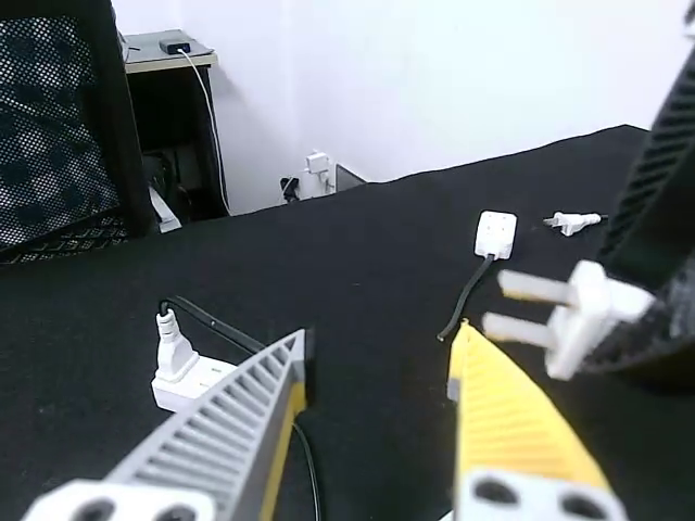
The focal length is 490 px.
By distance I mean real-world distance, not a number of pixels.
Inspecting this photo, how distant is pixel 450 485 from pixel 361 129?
3.414 ft

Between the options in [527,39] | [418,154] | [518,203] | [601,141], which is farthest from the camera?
[418,154]

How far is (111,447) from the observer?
255 mm

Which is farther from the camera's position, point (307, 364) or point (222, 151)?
point (222, 151)

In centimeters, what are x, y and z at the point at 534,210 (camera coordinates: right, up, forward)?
(18.9, 4.2, 47.1)

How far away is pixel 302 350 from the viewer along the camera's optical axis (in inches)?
4.73

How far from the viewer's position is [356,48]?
1.086 m

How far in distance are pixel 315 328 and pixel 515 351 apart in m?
0.127

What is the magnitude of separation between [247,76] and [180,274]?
1.082 metres

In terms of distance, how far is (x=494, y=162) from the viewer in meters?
0.578

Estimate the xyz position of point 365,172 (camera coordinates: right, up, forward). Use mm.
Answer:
(74, 206, 1229)

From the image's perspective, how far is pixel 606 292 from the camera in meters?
0.098

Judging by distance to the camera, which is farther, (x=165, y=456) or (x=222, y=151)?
(x=222, y=151)

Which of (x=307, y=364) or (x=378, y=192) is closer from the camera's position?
(x=307, y=364)

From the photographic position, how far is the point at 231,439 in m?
0.091

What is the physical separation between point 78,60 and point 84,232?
0.193 meters

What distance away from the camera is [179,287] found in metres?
0.377

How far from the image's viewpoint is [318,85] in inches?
49.57

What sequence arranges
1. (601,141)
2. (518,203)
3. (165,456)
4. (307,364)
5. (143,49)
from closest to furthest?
(165,456) < (307,364) < (518,203) < (601,141) < (143,49)

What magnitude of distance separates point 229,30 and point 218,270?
108.7 cm

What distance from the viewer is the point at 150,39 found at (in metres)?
1.245

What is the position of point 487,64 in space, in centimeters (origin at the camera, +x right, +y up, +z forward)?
(25.3, 31.7, 82.9)

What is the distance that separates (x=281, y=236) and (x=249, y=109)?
104.3cm
